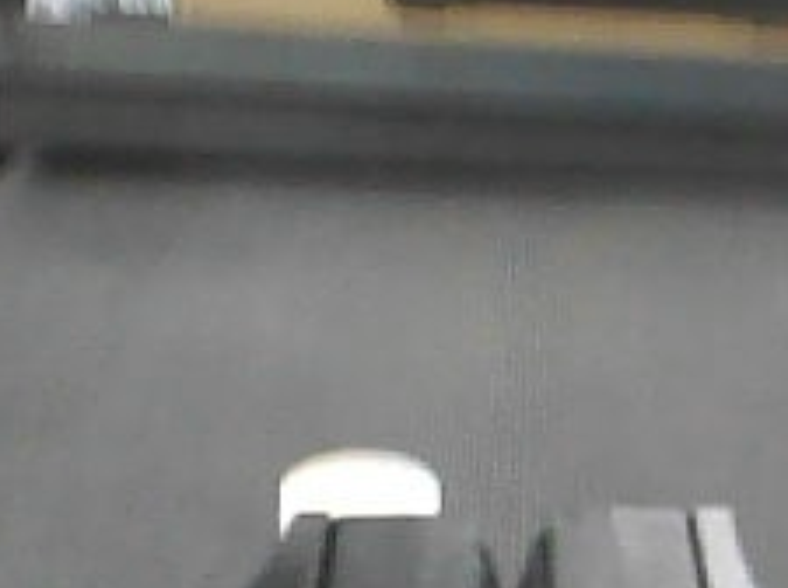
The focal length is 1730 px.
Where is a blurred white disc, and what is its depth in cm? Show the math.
Location: (355, 484)
Opposite edges: (282, 495), (438, 477)
Span in the image = √((438 - 282)² + (495 - 477)²) = 157 px
Physical span ≈ 5.2 cm
Distance = focal length × physical span / span in the image = 1730 × 5.2 / 157 = 57.3 cm
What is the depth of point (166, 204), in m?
0.868
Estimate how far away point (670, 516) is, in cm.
10.8
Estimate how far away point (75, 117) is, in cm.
96.3
